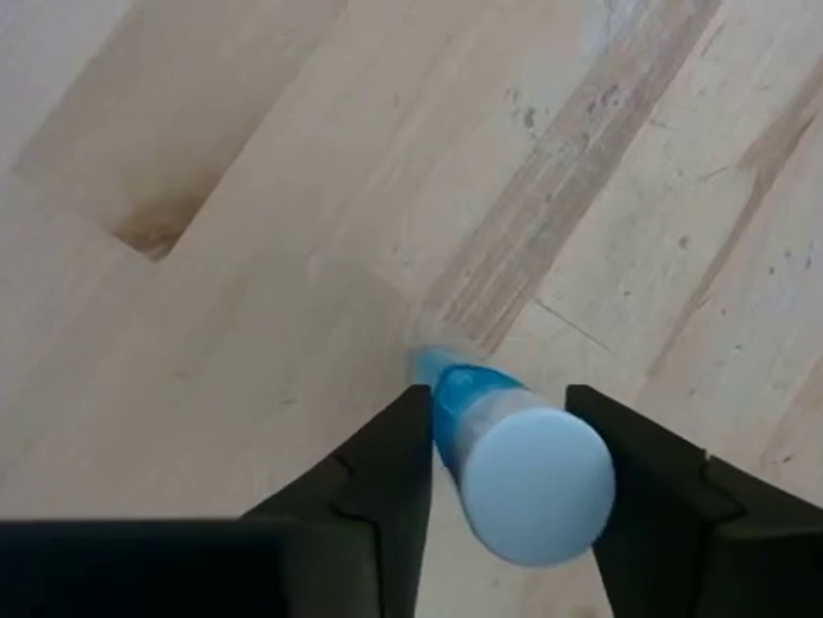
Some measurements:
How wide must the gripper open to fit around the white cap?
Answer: 0.8 inches.
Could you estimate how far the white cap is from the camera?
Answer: 3.0 inches.
